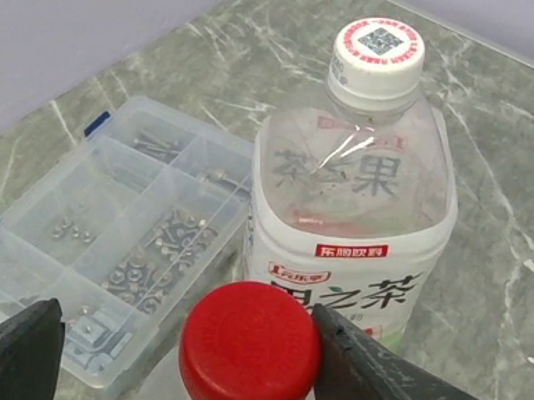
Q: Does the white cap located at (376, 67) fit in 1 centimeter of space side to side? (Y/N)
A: N
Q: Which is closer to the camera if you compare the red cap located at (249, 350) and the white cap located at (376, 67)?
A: red cap
